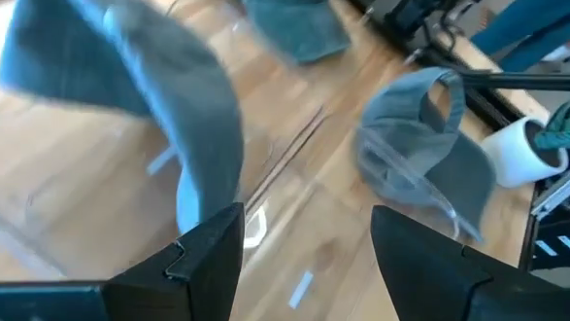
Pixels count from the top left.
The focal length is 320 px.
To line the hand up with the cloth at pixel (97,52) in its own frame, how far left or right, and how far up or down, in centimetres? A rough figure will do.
14 to the left; 6 up
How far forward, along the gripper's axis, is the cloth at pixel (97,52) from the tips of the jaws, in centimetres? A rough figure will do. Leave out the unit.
14
